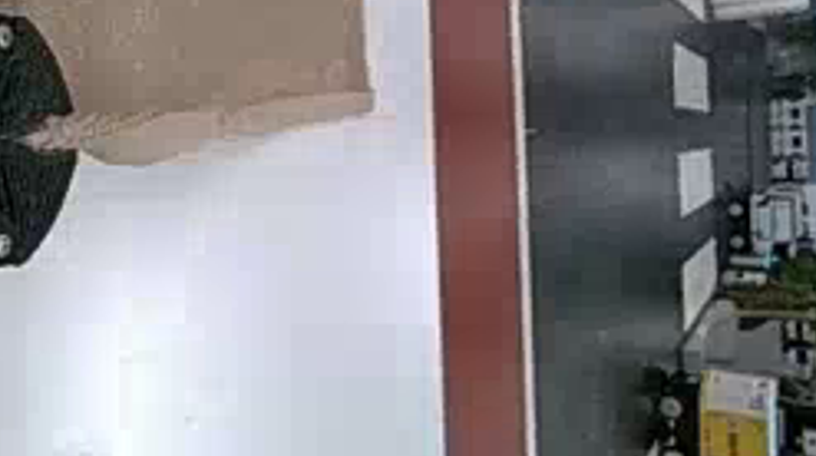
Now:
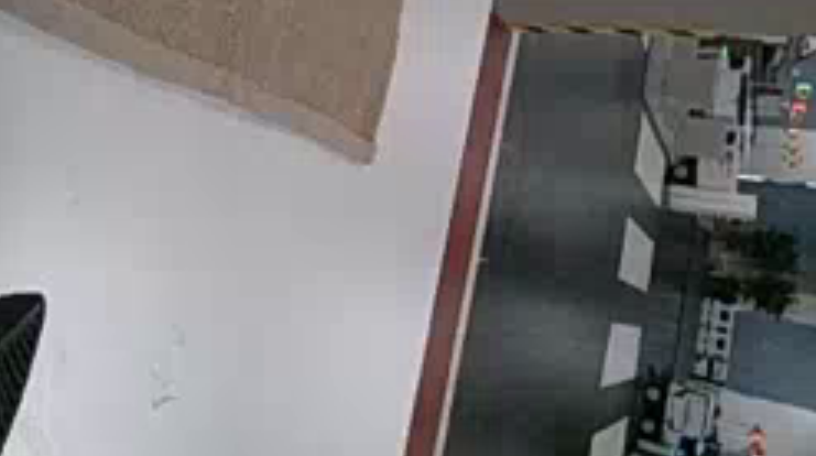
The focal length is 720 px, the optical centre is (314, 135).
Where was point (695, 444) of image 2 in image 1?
[787, 247]
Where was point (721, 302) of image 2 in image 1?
[789, 100]
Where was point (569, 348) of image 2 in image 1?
[639, 189]
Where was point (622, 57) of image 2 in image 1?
out of view
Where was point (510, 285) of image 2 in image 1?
[562, 147]
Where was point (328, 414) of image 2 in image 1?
[329, 445]
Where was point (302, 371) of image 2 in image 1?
[277, 418]
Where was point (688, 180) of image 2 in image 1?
out of view
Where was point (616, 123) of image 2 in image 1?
out of view
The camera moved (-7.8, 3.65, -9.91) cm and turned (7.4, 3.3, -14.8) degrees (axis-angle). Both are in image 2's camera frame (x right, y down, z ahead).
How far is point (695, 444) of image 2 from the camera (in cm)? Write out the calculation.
Match in image 1: (787, 247)
Lens distortion: small
Corrected for the turn = (787, 247) rotated by (-7.4, -3.3, 14.8) degrees = (691, 452)
Disparity in y = 452 - 444 = 8 px, too small to triangulate
Depth ≈ 812.6 cm
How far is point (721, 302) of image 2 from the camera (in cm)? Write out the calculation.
Match in image 1: (789, 100)
Lens distortion: small
Corrected for the turn = (789, 100) rotated by (-7.4, -3.3, 14.8) degrees = (719, 307)
Disparity in y = 307 - 302 = 5 px, too small to triangulate
Depth ≈ 1288.3 cm
